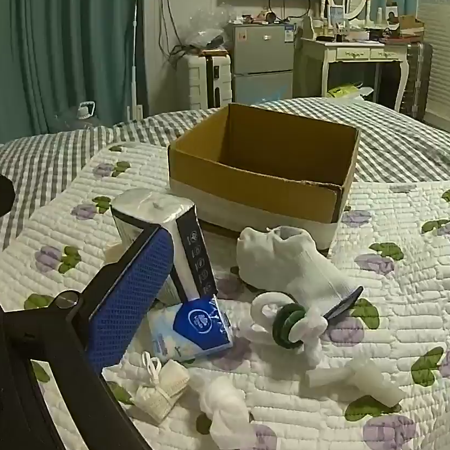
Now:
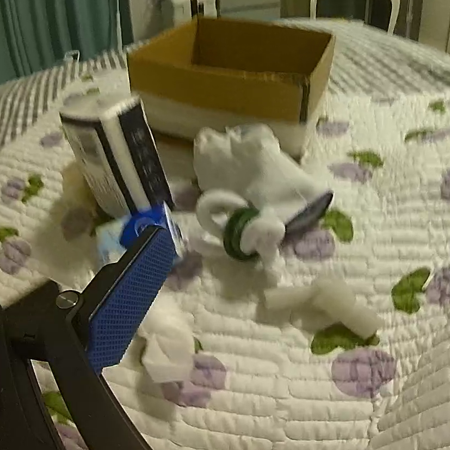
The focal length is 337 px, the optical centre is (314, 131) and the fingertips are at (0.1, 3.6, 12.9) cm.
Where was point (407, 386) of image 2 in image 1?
[425, 443]
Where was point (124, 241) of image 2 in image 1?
[178, 328]
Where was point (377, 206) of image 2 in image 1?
[399, 295]
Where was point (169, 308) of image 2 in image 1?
[228, 388]
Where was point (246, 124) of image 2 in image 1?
[286, 226]
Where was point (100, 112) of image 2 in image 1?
[158, 215]
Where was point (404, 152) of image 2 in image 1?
[422, 244]
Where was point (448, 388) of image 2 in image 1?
out of view
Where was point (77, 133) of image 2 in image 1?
[131, 229]
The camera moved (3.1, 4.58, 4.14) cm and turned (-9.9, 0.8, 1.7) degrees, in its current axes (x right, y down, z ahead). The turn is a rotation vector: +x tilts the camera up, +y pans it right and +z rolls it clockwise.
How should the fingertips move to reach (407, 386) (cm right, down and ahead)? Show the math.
Match in image 1: (425, 443)
Lens distortion: too large to triangulate
Estimated depth ≈ 16.7 cm
Right of the camera ≈ 6.1 cm
Down from the camera ≈ 16.7 cm
Offset = (right, down, depth) - fingertips = (6.1, 16.7, 16.7) - (0.1, 3.6, 12.9) = (6.0, 13.1, 3.8) cm
Is that point where the fingertips would close? no
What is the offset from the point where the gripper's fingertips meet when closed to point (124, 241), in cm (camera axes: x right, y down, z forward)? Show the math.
Match in image 1: (178, 328)
Lens distortion: too large to triangulate
Estimated depth ≈ 22.4 cm
Right of the camera ≈ -14.9 cm
Down from the camera ≈ 8.7 cm
Offset = (right, down, depth) - fingertips = (-14.9, 8.7, 22.4) - (0.1, 3.6, 12.9) = (-15.0, 5.1, 9.5) cm
Is that point where the fingertips would close? no
